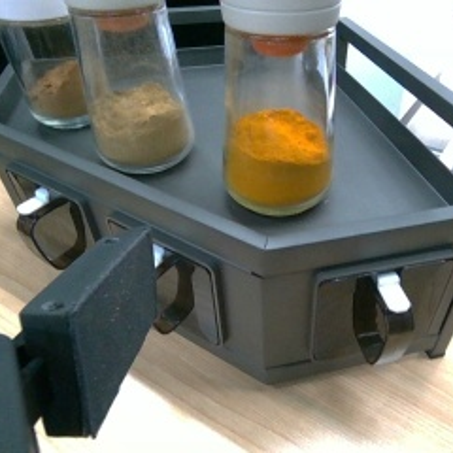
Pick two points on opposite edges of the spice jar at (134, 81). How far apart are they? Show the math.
Physical span ≈ 5.1 cm
Edge pixels: (85, 91), (179, 72)
Span in pixels = sqrt((179 - 85)^2 + (91 - 72)^2) = 96 px
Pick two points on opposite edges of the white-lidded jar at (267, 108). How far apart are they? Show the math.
Physical span ≈ 4.8 cm
Edge pixels: (227, 108), (333, 108)
Span in pixels = 333 - 227 = 106 px
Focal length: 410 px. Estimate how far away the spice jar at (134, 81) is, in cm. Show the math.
Distance = focal length * physical span / span in pixels = 410 * 5.1 / 96 = 21.8 cm
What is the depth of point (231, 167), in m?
0.20
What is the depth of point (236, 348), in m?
0.24
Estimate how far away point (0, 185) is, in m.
0.42
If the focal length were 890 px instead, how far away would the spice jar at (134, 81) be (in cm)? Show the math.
Distance = focal length * physical span / span in pixels = 890 * 5.1 / 96 = 47.3 cm
